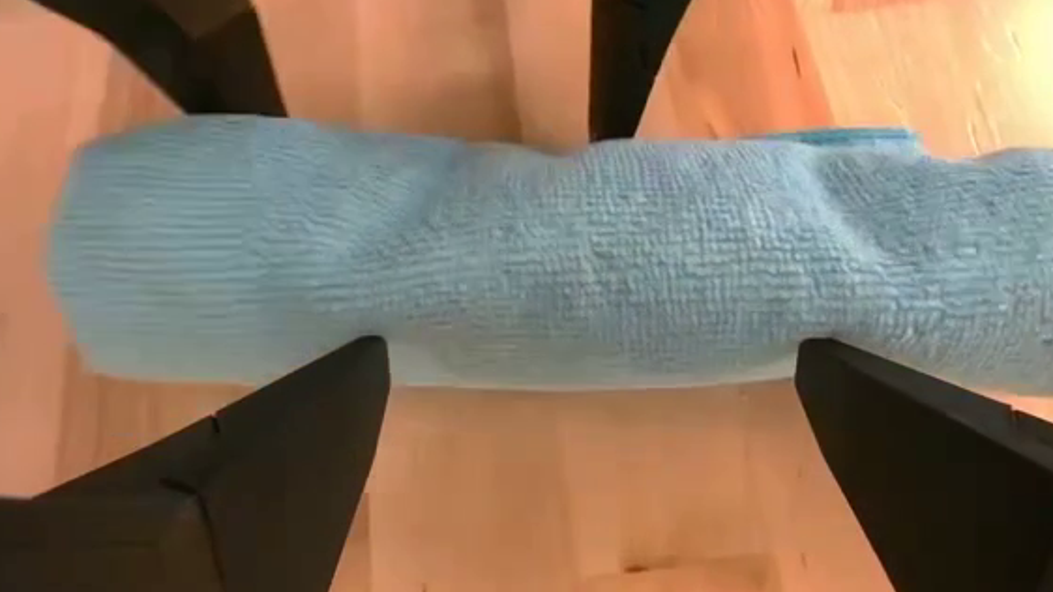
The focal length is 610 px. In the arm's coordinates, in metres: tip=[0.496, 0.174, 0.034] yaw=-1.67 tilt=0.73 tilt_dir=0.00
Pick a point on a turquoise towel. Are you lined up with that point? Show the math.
Turquoise towel: at (641, 263)
Where the gripper would land if lowered vertically: (615, 366)
Gap right in the image: about 0.005 m
Gap up in the image: about 0.017 m
Image right, in the arm's axes = (cos(yaw), sin(yaw)) = (cos(-1.67), sin(-1.67)) = (-0.099, -0.995)
Image up, in the arm's axes = (-sin(yaw), cos(yaw)) = (0.995, -0.099)
Move = gap right * image right + gap up * image up = 0.005 * (-0.099, -0.995) + 0.017 * (0.995, -0.099) = (0.016, -0.007) m
Target = tip + move = (0.496, 0.174) + (0.016, -0.007) = (0.512, 0.167) m
Distance to move = sqrt(0.016^2 + (-0.007)^2) = 0.017 m
Lined up (within 0.02 m)? 0.017 < 0.02, so yes
